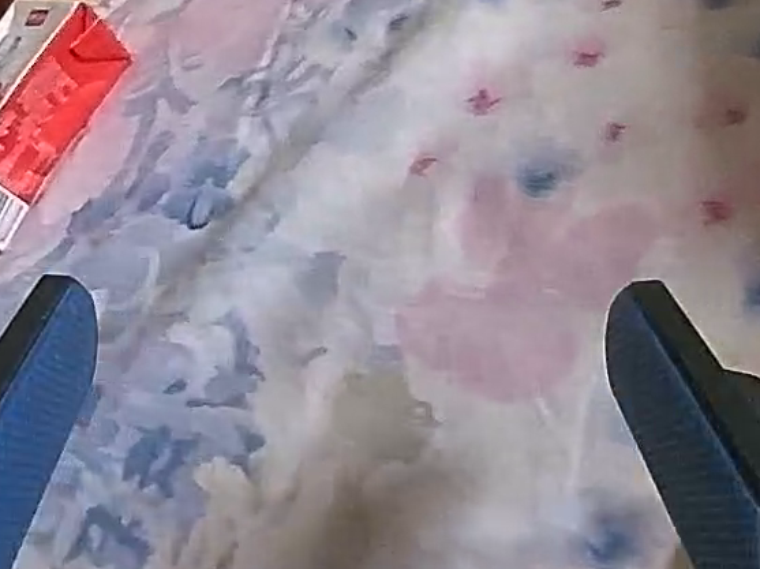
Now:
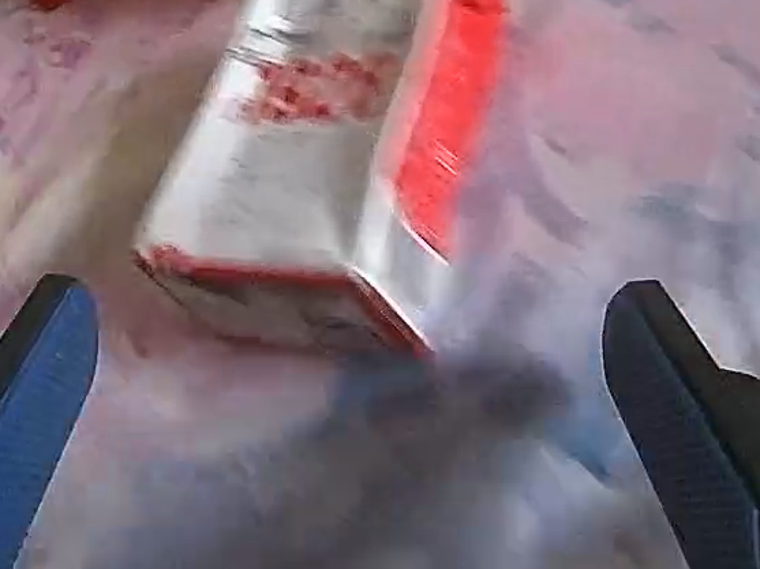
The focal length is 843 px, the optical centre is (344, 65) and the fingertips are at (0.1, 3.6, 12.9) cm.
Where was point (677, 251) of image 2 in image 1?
[237, 105]
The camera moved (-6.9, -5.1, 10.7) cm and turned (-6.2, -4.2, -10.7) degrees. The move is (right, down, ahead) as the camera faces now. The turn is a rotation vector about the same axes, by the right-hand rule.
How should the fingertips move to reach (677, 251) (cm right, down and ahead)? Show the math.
Same point in image 1: (237, 105)
Lens distortion: too large to triangulate
Estimated depth ≈ 13.3 cm
Right of the camera ≈ 5.7 cm
Down from the camera ≈ 3.2 cm
Offset = (right, down, depth) - fingertips = (5.7, 3.2, 13.3) - (0.1, 3.6, 12.9) = (5.6, -0.4, 0.4) cm
Between the fingers? no
